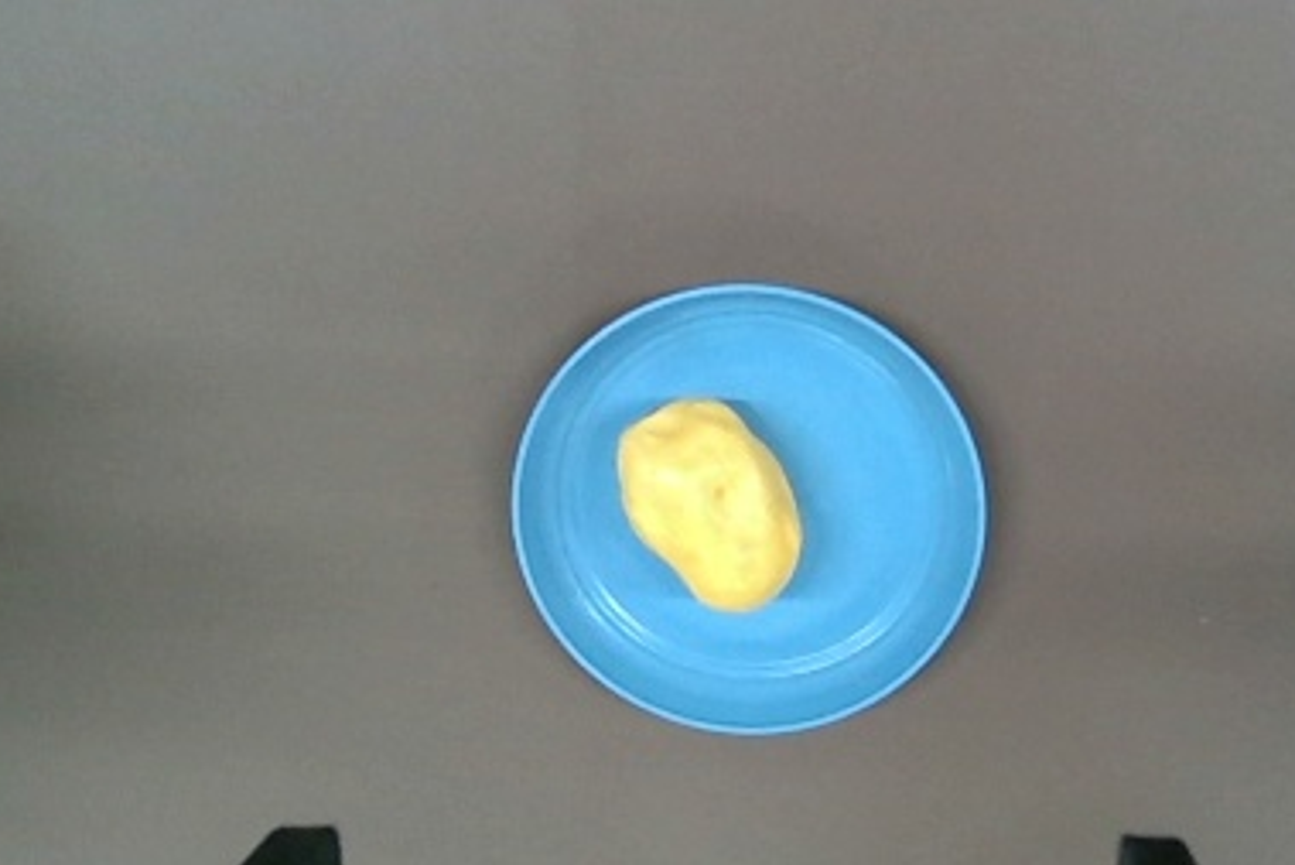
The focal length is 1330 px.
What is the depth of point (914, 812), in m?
0.61
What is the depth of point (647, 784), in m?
0.61
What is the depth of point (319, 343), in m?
0.56
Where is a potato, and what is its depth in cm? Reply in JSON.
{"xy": [709, 500], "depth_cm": 51.5}
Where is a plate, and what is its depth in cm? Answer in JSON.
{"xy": [862, 422], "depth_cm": 55.7}
